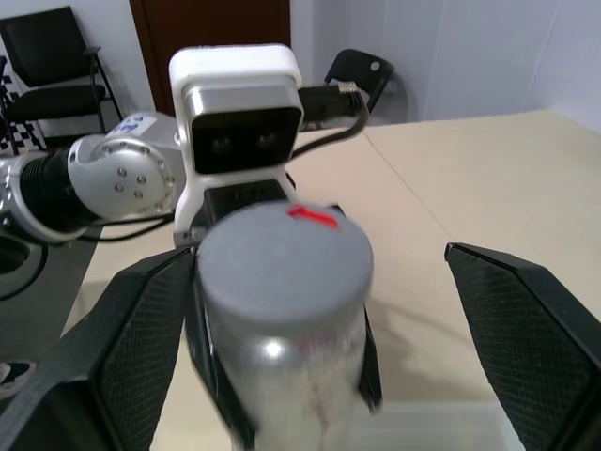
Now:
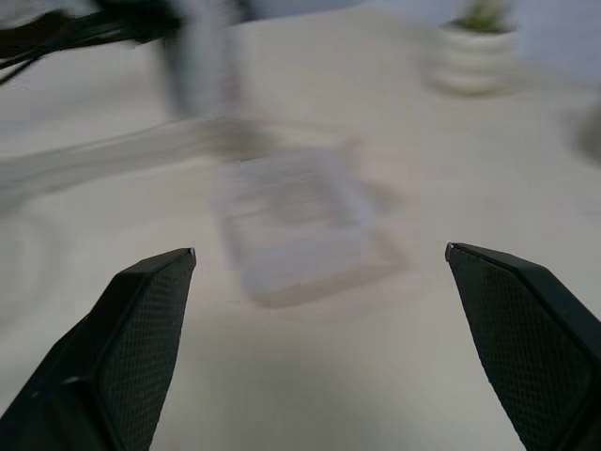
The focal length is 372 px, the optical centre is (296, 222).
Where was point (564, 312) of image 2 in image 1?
on the gripper
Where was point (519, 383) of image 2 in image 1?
on the gripper
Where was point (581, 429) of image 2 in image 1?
on the gripper
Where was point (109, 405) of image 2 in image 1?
on the gripper
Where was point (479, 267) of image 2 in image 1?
on the gripper
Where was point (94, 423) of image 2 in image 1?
on the gripper
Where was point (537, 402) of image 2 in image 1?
on the gripper
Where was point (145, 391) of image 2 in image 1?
on the gripper
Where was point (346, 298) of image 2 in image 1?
out of view
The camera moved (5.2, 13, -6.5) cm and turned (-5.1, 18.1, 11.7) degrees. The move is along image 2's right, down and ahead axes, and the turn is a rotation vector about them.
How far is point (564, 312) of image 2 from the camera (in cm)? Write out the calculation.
Same point in image 1: it moves with the camera, so can't triangulate
Estimated depth ≈ 6.3 cm
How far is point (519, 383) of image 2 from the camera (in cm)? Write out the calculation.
Same point in image 1: it moves with the camera, so can't triangulate
Estimated depth ≈ 7.0 cm
